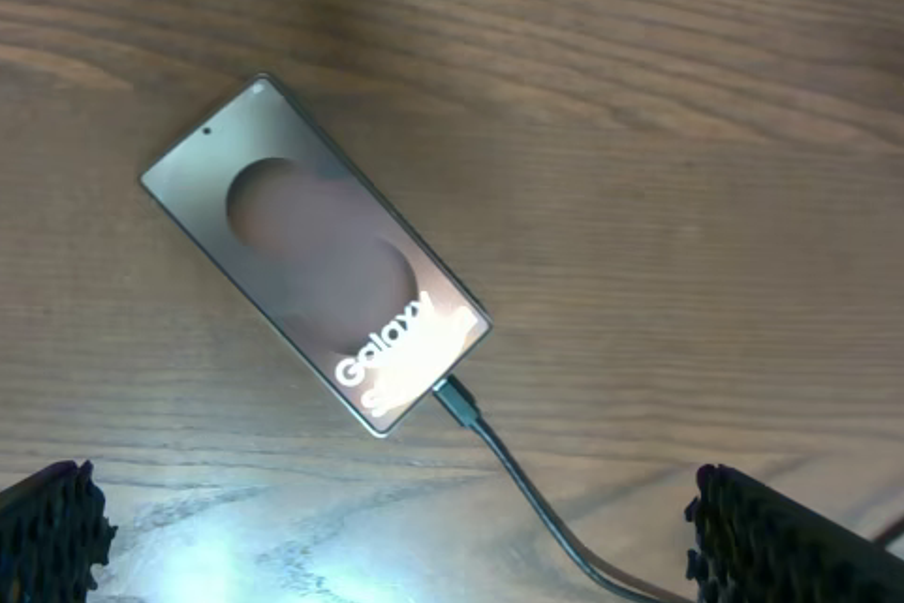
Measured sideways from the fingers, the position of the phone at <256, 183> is 2.7 inches left.
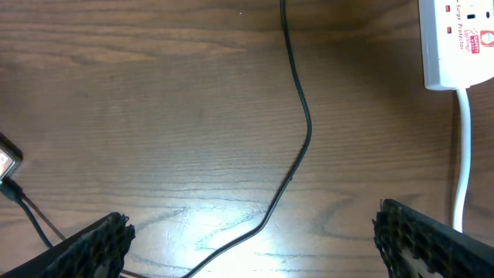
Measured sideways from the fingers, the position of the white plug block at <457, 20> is 8.6 inches right.
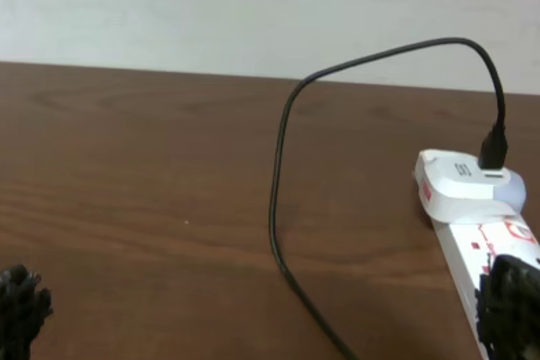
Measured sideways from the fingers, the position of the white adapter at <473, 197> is 6.4 inches right.
